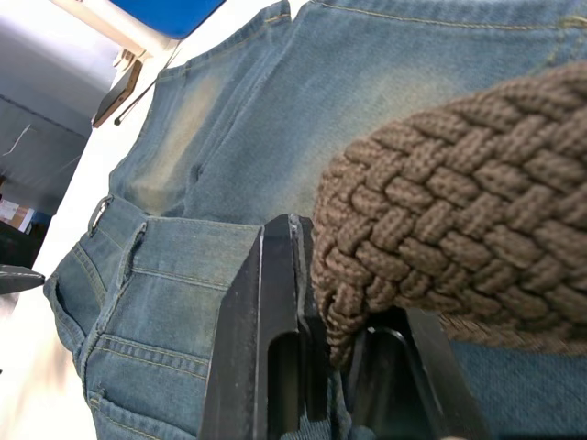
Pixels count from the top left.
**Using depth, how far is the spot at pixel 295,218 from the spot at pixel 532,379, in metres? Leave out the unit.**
0.089

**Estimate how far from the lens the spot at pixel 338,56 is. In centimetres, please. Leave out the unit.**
24.7

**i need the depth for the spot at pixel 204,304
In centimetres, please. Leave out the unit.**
20.3

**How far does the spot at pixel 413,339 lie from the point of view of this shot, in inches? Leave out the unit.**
2.3

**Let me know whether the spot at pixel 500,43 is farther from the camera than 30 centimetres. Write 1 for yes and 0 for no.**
0

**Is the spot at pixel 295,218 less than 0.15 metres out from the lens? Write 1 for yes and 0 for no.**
1

